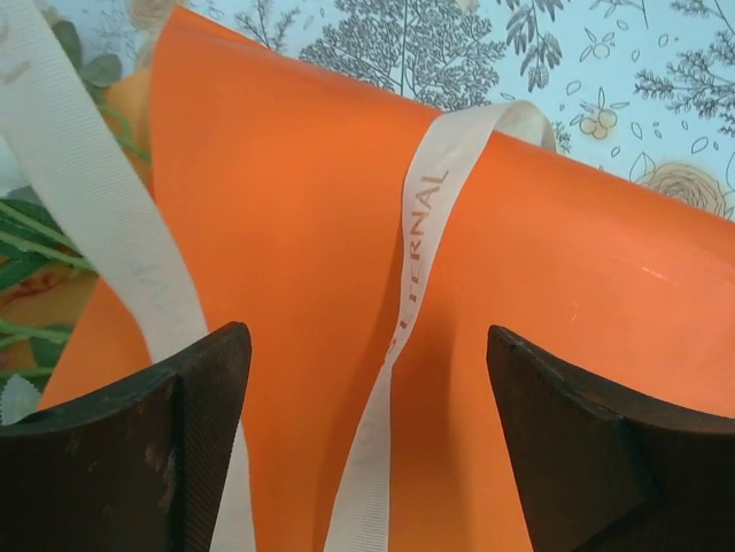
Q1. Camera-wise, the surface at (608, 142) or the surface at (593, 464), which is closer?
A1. surface at (593, 464)

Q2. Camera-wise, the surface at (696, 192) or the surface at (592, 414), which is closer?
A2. surface at (592, 414)

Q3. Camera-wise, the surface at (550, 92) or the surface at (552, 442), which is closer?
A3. surface at (552, 442)

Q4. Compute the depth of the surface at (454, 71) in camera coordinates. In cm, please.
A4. 23.1

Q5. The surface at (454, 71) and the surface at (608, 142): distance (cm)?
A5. 8.3

